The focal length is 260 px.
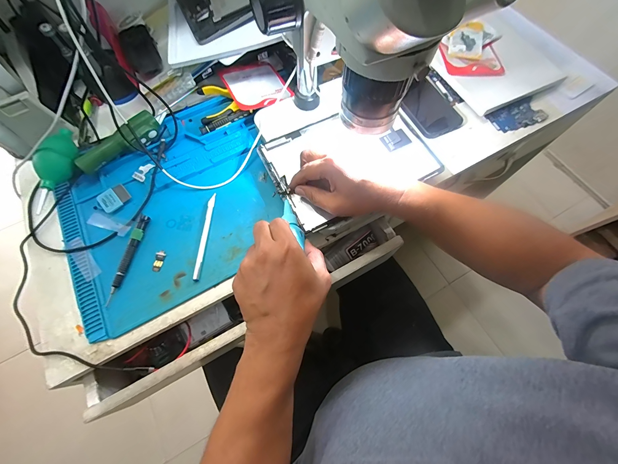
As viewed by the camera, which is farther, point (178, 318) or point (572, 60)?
point (572, 60)

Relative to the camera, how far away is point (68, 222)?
16.03 inches

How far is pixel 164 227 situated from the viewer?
402 mm

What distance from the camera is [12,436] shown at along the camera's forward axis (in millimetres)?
1083

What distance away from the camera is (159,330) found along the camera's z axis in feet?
1.157

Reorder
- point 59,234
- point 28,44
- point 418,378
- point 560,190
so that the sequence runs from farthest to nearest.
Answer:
point 560,190, point 28,44, point 59,234, point 418,378

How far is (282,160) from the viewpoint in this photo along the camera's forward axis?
0.407 m

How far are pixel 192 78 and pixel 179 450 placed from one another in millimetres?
1215

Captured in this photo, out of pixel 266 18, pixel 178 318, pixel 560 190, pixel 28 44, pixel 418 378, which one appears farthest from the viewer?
pixel 560 190

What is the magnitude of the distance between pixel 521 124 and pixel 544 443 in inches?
18.75

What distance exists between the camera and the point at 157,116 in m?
0.471

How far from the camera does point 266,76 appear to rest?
506 millimetres

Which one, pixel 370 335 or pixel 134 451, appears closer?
pixel 370 335

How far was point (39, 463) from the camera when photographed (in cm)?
110.8

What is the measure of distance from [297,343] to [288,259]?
0.082 m

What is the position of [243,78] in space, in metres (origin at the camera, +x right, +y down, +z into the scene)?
(-0.123, -0.289, 0.498)

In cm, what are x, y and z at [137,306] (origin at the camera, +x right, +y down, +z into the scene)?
(-23.3, 10.1, 36.1)

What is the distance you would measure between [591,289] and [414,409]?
219 mm

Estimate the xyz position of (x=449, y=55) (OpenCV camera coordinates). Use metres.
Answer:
(0.268, -0.336, 0.504)

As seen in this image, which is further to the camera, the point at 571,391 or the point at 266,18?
the point at 266,18

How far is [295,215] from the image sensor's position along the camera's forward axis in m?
0.365

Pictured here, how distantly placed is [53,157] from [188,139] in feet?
0.629

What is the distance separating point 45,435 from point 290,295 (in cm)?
167.2
